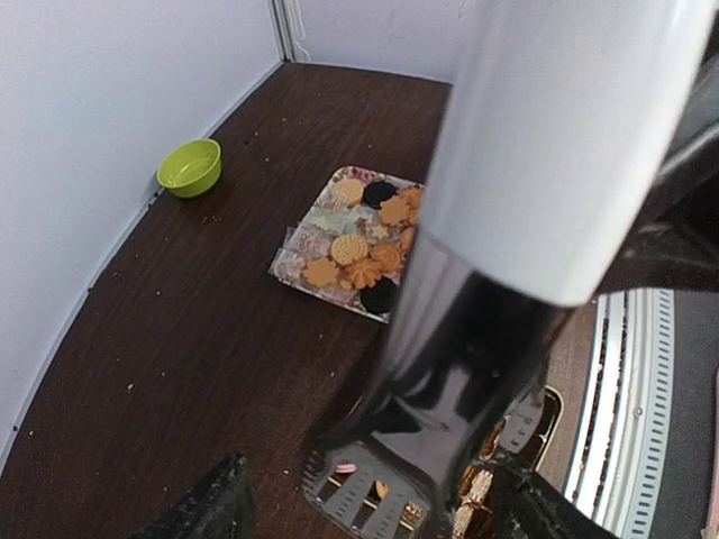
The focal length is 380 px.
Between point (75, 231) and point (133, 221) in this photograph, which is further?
point (133, 221)

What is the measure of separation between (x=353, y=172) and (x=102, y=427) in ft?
1.665

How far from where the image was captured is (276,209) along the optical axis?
539 millimetres

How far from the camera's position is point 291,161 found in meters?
0.591

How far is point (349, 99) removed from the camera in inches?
26.58

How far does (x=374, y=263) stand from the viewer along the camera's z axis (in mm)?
456

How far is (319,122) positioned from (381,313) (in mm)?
396

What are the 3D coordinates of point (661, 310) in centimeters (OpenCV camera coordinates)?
(40.1, 4.1, 41.5)

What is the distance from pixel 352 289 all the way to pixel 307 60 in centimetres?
70.3

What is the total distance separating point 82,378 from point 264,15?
0.808m

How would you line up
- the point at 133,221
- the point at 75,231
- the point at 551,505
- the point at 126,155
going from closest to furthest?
1. the point at 551,505
2. the point at 75,231
3. the point at 126,155
4. the point at 133,221

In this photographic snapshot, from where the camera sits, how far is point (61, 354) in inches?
17.29

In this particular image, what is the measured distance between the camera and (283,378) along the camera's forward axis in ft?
1.354

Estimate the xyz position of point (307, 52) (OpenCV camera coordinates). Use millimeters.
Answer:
(-157, -576, 827)

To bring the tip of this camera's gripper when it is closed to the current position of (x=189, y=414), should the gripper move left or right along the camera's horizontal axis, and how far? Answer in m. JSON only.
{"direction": "left", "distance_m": 0.214}

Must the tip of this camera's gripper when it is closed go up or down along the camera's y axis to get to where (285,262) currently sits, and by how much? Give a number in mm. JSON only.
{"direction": "up", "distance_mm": 76}

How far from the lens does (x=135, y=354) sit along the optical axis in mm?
435

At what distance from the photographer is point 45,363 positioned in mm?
434

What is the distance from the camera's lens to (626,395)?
14.47 inches

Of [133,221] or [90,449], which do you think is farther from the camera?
[133,221]

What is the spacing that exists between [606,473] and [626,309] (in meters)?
0.215

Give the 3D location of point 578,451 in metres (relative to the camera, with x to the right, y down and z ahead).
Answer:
(0.229, 0.188, 0.345)

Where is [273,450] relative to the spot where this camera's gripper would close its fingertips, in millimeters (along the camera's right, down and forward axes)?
(-105, 131, 279)

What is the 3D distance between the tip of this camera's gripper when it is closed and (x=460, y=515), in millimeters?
300

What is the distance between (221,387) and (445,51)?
75.6 centimetres

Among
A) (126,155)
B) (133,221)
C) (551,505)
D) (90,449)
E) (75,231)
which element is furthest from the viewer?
(133,221)

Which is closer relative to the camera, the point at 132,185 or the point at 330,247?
the point at 330,247
